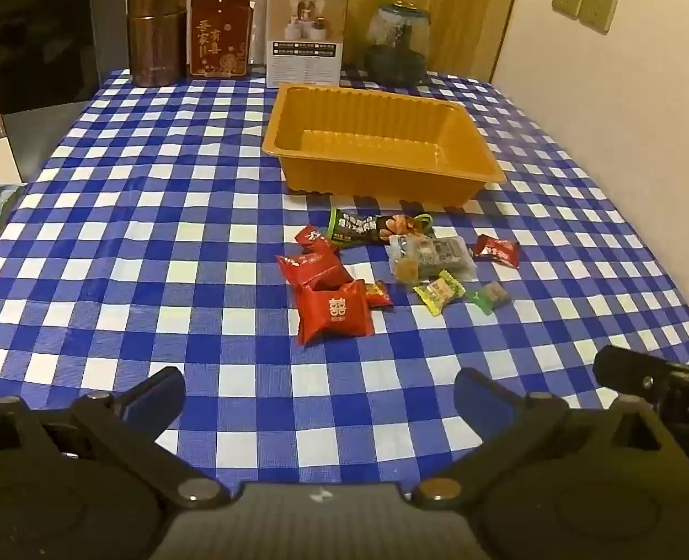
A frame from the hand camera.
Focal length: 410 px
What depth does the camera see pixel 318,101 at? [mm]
554mm.
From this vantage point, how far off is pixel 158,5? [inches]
21.1in.
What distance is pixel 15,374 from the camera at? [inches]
9.8in.
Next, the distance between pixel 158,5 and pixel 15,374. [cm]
62.2cm.
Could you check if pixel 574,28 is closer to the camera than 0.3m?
Nope.
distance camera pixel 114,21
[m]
0.754m.
